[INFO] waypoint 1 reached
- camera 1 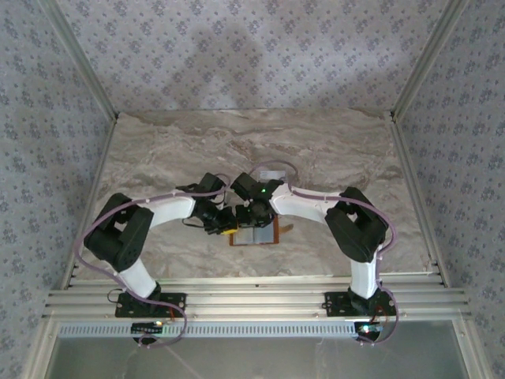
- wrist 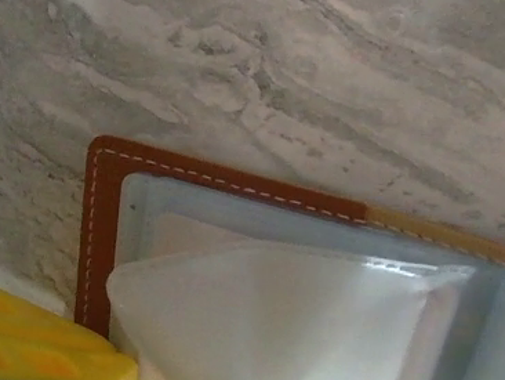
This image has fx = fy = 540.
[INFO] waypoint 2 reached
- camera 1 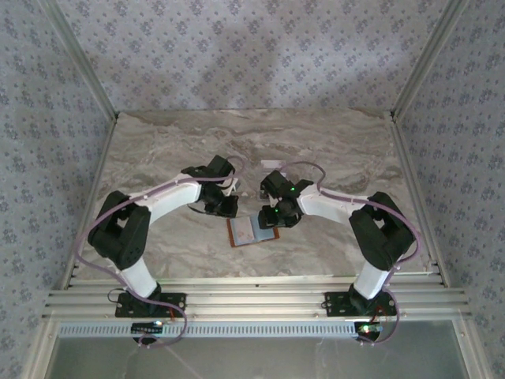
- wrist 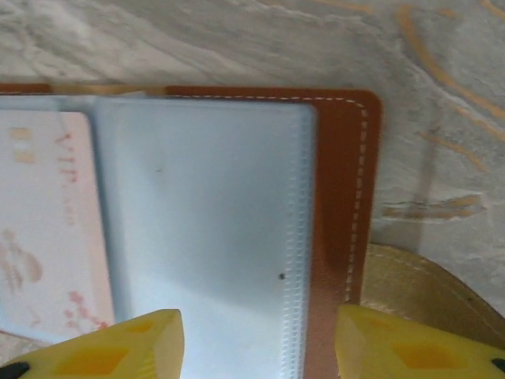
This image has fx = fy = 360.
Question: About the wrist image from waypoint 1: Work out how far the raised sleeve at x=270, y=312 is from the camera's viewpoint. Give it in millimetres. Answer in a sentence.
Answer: The camera is 103 mm from the raised sleeve at x=270, y=312.

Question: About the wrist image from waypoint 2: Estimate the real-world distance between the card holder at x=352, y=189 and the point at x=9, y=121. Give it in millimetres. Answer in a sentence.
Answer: It's about 107 mm.

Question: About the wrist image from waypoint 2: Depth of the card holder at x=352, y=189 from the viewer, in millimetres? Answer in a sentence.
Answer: The card holder at x=352, y=189 sits about 92 mm away.

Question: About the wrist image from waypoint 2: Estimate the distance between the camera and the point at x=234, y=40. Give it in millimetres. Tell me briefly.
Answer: Roughly 94 mm from the viewpoint.

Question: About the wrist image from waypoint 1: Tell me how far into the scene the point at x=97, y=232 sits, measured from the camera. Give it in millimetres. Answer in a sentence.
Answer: It's 118 mm away.

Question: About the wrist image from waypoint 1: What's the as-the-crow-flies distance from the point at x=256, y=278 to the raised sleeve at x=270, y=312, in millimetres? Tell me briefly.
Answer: Approximately 7 mm.

